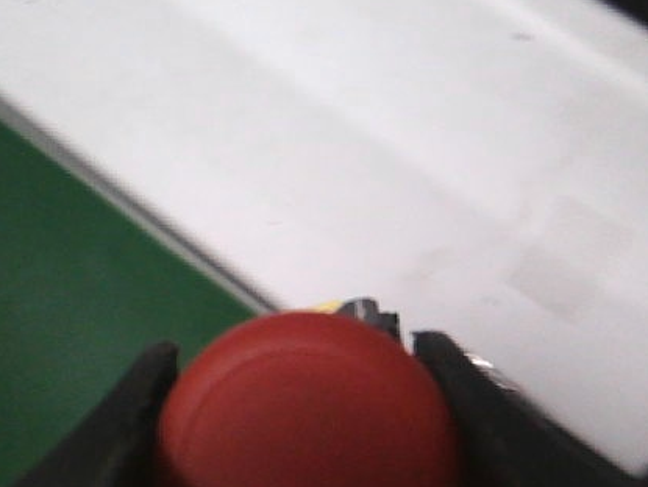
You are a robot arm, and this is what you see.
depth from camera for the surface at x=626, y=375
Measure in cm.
Approximately 27.6 centimeters
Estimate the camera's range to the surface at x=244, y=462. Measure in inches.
Approximately 3.4 inches
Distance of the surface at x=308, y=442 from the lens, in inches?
Approximately 3.4 inches
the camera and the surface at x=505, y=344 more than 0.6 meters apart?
No
